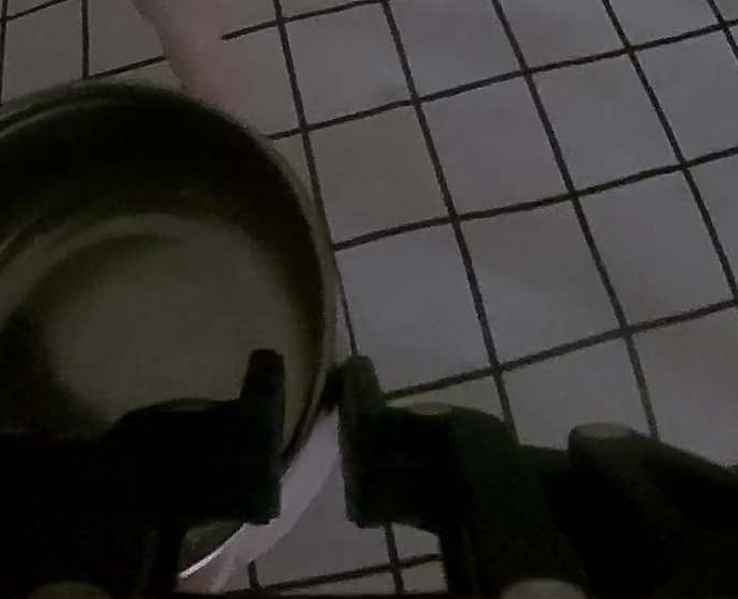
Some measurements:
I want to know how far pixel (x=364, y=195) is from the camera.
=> 24.6 centimeters
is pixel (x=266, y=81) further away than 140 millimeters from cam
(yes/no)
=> Yes
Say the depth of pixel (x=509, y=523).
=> 7.4 centimeters
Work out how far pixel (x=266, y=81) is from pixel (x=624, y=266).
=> 13.4 centimeters
